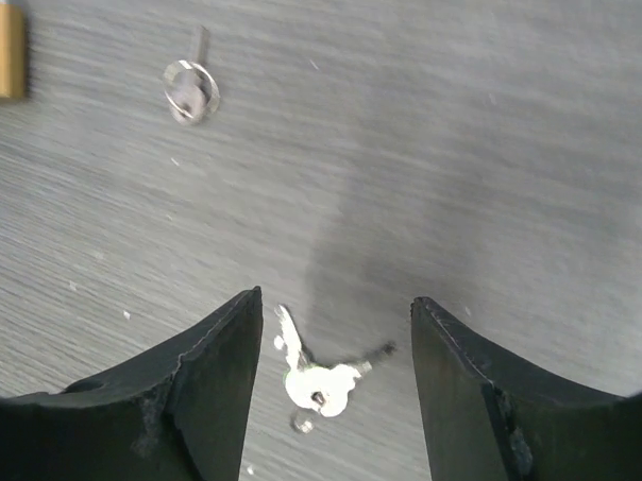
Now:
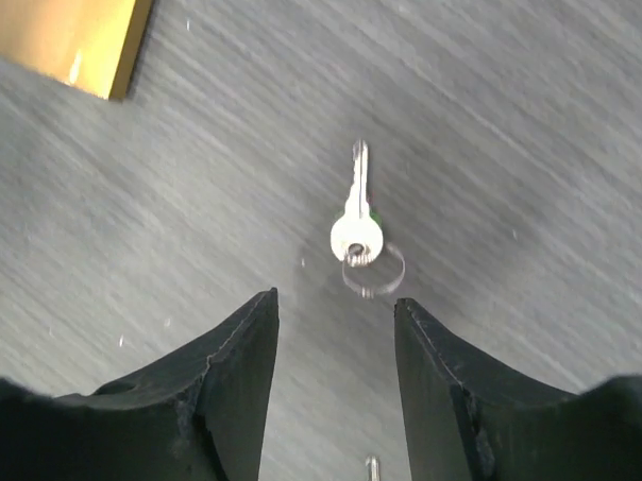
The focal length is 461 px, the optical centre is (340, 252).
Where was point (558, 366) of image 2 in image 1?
[395, 155]
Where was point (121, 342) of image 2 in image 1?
[73, 287]
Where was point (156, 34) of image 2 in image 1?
[36, 46]
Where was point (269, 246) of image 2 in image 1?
[149, 160]
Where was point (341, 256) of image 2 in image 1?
moved
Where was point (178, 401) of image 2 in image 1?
on the gripper
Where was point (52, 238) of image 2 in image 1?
[10, 225]
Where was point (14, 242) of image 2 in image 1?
out of view
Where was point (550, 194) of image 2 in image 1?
[327, 21]
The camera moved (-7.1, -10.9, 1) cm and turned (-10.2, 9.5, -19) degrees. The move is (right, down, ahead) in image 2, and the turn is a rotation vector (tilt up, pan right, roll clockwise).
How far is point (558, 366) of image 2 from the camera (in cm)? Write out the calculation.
Match in image 1: (395, 155)
Lens distortion: small
With the camera's turn undone = (395, 155) rotated by (10.2, -9.5, 19) degrees = (364, 80)
Parallax in y = 80 − 366 = -286 px
Pixels from centre = 80 − 252 = -172 px
Depth = (focal length × move down − pixels from centre × move ahead) ÷ parallax = (461 × (-10.9) − (-172) × 1) ÷ (-286) = (-5024.9 − (-172)) ÷ (-286) = -4852.9 ÷ (-286) = 17.0 cm
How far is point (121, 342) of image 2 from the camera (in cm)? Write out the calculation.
Match in image 1: (73, 287)
Lens distortion: small
With the camera's turn undone = (73, 287) rotated by (10.2, -9.5, 19) degrees = (-29, 89)
Parallax in y = 89 − 342 = -253 px
Pixels from centre = 89 − 252 = -163 px
Depth = (focal length × move down − pixels from centre × move ahead) ÷ parallax = (461 × (-10.9) − (-163) × 1) ÷ (-253) = (-5024.9 − (-163)) ÷ (-253) = -4861.9 ÷ (-253) = 19.2 cm
